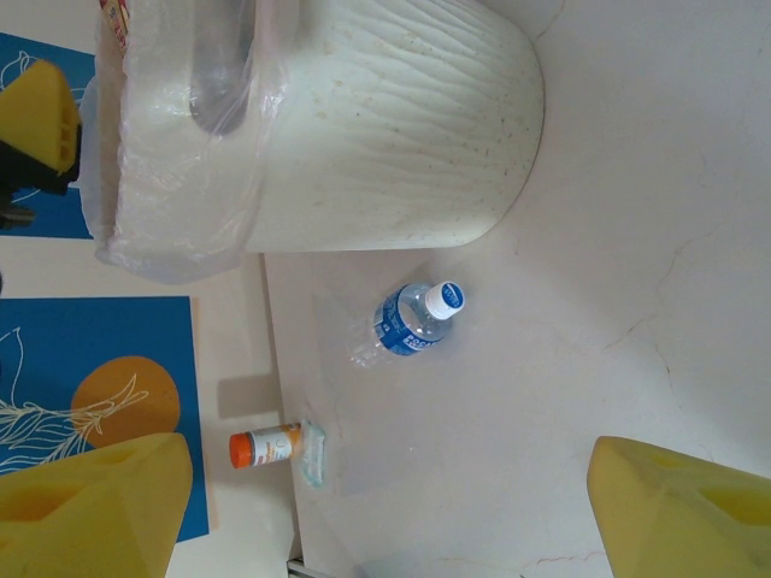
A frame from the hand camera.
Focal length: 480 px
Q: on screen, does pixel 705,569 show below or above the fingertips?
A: below
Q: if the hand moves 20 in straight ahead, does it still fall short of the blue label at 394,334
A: no
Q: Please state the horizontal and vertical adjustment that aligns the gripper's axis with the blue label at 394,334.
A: right by 0.2 in and down by 6.6 in
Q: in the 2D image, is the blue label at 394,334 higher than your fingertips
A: yes
